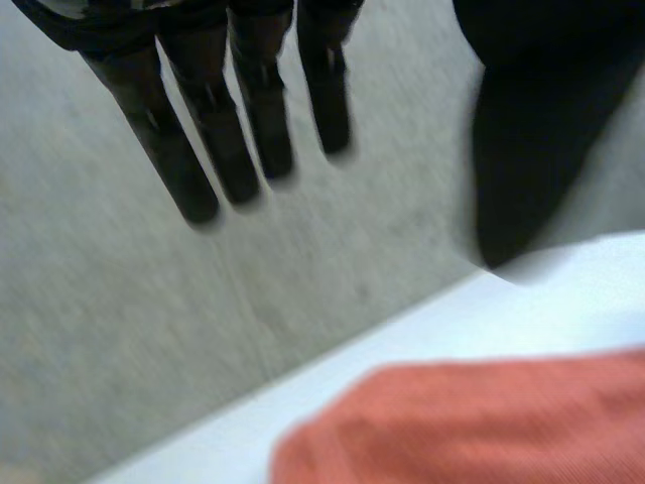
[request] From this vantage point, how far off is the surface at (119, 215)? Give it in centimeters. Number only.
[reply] 56.8
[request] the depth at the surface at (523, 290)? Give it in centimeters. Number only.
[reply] 62.8
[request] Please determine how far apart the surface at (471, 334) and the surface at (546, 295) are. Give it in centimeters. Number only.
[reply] 13.8
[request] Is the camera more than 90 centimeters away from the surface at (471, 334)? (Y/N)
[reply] N
